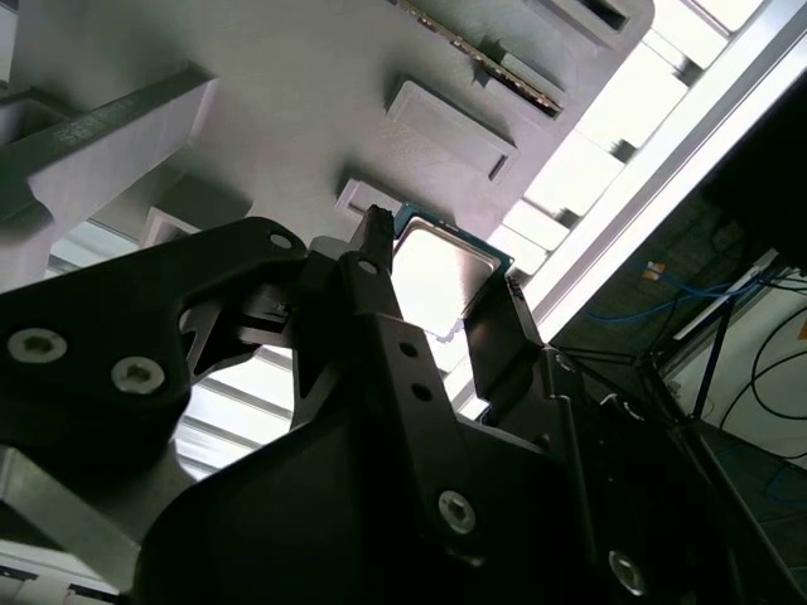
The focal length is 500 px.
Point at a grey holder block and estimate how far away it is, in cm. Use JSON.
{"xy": [416, 107], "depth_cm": 20.5}
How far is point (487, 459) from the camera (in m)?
0.08
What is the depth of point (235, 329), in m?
0.11
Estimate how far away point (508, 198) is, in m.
0.24
